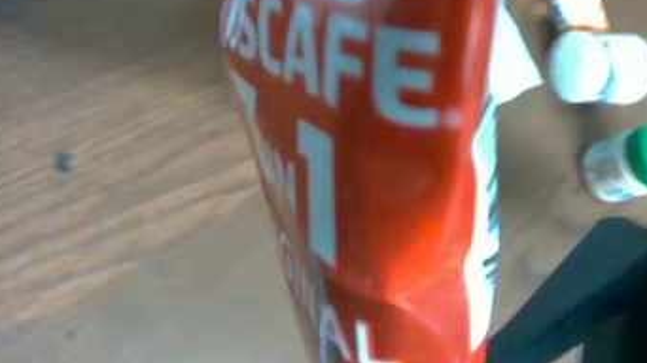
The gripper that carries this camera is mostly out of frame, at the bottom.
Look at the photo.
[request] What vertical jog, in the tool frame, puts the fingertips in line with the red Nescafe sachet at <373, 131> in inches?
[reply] 1.9 inches up
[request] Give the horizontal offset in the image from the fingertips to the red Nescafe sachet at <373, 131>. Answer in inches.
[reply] 0.1 inches left
